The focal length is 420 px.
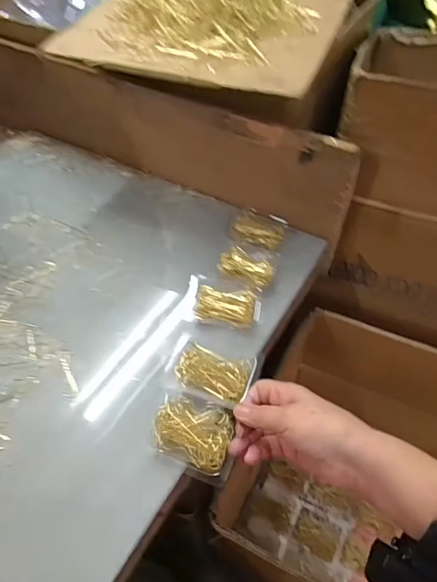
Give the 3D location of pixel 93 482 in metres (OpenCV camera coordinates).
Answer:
(-0.117, 0.180, 0.383)

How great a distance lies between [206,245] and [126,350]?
0.191 m

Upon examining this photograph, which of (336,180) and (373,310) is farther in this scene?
(373,310)

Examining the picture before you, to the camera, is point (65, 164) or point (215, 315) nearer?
point (215, 315)

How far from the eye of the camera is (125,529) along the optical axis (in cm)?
35.5

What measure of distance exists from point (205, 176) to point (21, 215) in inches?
11.27

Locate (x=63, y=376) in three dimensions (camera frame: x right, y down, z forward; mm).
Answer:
(-171, 94, 455)

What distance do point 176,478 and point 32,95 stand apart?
0.697m

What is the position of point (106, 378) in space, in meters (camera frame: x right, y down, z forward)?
(-0.123, 0.096, 0.456)

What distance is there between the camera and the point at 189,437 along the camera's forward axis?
0.383 metres

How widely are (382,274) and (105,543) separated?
0.525 meters

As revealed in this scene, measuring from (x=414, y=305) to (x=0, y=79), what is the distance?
811mm

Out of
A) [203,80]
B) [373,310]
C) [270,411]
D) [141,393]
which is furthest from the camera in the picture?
[373,310]

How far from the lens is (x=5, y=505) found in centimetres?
37.1

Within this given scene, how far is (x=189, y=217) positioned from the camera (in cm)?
63.4

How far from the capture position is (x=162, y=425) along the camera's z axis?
389 millimetres

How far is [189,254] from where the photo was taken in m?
0.576

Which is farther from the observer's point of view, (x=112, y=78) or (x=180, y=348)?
(x=112, y=78)

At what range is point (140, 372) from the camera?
46.0 cm

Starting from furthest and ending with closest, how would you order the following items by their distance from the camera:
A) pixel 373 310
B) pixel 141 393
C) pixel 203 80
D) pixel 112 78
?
pixel 373 310, pixel 112 78, pixel 203 80, pixel 141 393

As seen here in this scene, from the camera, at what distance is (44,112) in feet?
2.479

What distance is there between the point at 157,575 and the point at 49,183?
2.041 feet

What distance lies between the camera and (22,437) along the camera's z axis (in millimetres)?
408
